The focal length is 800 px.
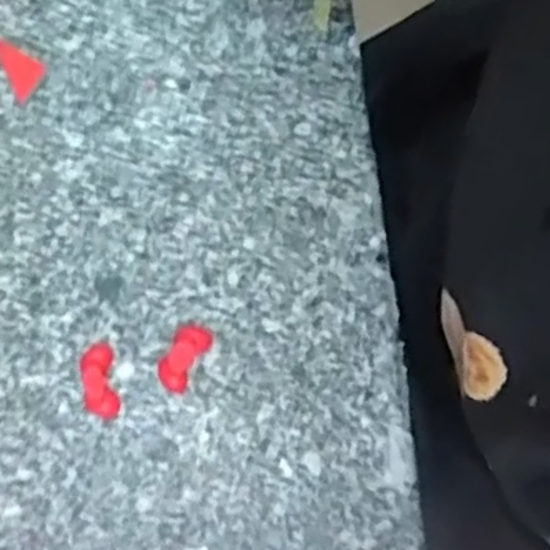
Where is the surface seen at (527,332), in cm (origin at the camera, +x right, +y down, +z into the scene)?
(8.5, 1.9, 29.6)

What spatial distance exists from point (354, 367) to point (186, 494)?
0.319 feet

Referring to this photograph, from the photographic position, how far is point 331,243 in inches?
15.39

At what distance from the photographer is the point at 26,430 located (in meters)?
0.367

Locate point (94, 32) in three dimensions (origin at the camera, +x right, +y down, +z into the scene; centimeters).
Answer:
(-9.0, -12.2, 38.8)

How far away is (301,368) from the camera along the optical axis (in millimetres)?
384

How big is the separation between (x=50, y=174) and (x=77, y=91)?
44mm

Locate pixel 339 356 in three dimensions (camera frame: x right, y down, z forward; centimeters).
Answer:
(2.9, 3.7, 38.7)

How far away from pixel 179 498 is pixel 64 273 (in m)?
0.117

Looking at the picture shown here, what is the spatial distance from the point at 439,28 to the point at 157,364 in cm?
25.4

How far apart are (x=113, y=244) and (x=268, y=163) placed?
0.279ft

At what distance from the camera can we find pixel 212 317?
0.381 metres

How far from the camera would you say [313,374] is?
385 mm

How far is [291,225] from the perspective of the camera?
390 millimetres

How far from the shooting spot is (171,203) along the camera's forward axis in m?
0.385

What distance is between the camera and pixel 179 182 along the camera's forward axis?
1.266 feet

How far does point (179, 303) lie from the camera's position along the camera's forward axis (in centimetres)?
38.0

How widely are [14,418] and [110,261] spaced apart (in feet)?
0.283
